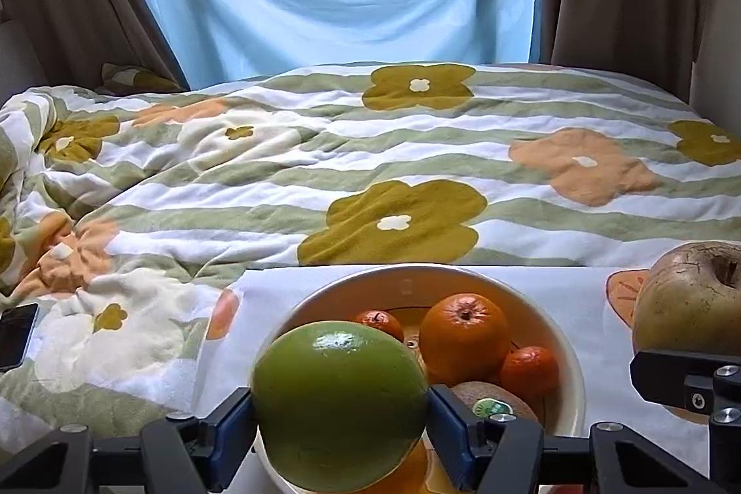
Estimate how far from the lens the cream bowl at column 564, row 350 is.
0.275 meters
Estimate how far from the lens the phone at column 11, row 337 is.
0.634 meters
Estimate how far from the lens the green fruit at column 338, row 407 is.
0.123 meters
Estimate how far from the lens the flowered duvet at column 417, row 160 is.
0.857 meters
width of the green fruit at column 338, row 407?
0.048 meters
